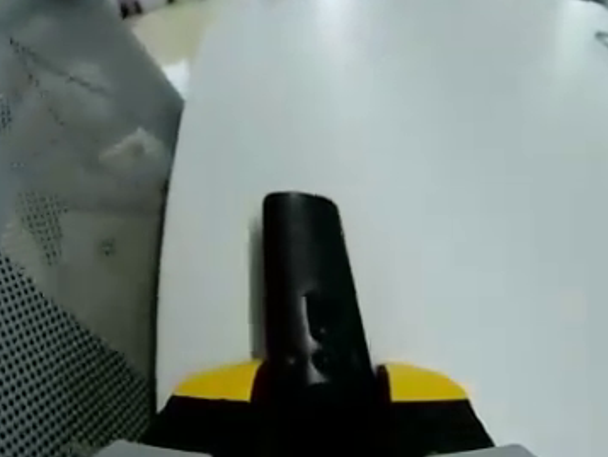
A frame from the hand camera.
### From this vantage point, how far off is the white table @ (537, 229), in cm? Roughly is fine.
Approximately 17 cm.

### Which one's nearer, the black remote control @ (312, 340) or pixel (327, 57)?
The black remote control @ (312, 340) is closer.

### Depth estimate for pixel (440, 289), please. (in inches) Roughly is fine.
Roughly 6 in.

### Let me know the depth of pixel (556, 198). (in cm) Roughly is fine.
Depth: 19 cm.

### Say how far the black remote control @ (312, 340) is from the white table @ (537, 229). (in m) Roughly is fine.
Roughly 0.14 m.

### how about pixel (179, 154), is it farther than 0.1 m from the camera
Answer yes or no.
Yes

